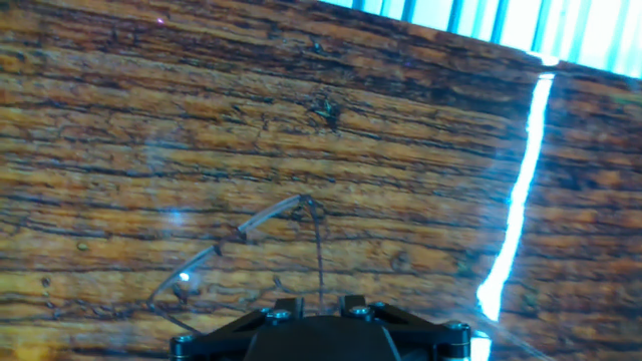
<question>Figure out whether the surface at (471, 241) or the surface at (167, 83) is nearer the camera. Return JSON.</question>
<answer>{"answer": "surface at (167, 83)"}</answer>
<question>What's the range from the camera to the surface at (35, 117) (inches)? Return JSON.</question>
<answer>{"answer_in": 11}</answer>
<question>Which of the surface at (85, 30) and the surface at (503, 273) is at the greater distance from the camera? Return JSON.</question>
<answer>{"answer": "surface at (503, 273)"}</answer>
<question>How far does the camera sit from the surface at (519, 147) (inches)? Return JSON.</question>
<answer>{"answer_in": 15}</answer>
<question>What is the depth value of the surface at (323, 54) (inches)? Return JSON.</question>
<answer>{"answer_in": 13}</answer>
<question>I'm wondering how far the surface at (85, 30) is from the surface at (167, 83). Use inches. Return JSON.</question>
<answer>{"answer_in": 2}</answer>
